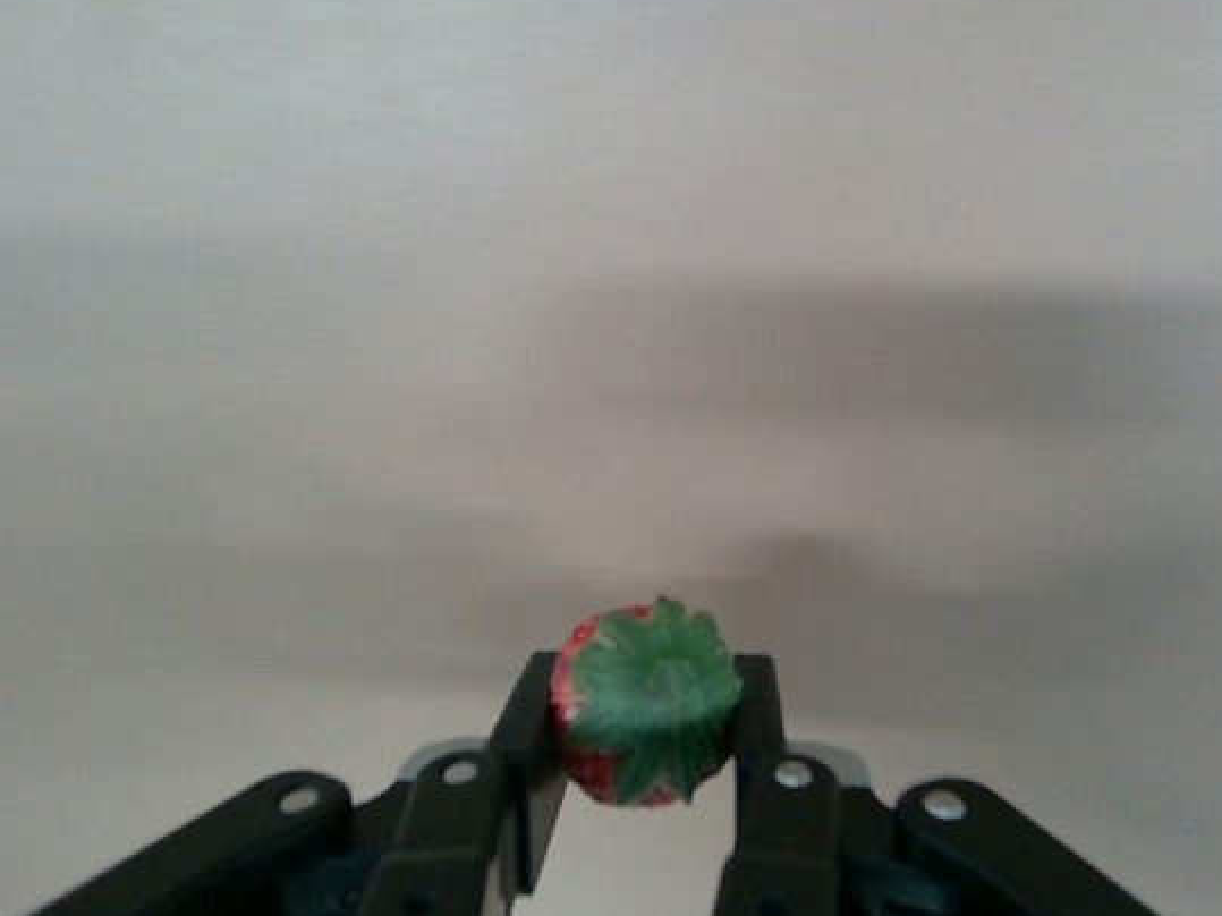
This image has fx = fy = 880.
Query: Where along the depth axis is the strawberry at (645, 679), counting from the camera? [cm] Roughly is fine. Just the number.
Result: 13
Query: Estimate the strawberry at (645, 679)'s real width, not how big it looks in the image. [cm] Roughly is fine. Just the number.
Result: 3
